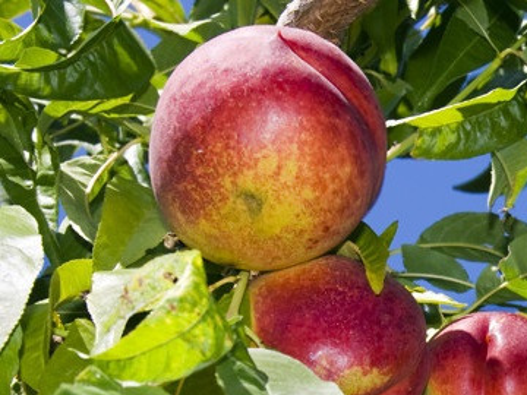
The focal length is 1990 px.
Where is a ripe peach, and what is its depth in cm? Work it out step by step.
Location: (267, 148)
Opposite edges: (220, 262), (314, 34)
Apparent span = sqrt((314 - 220)^2 + (262 - 34)^2) = 247 px
Real span ≈ 9.0 cm
Distance = focal length * real span / apparent span = 1990 * 9.0 / 247 = 72.5 cm
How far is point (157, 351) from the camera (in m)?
0.601
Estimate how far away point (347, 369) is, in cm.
72.9
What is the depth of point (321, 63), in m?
0.743
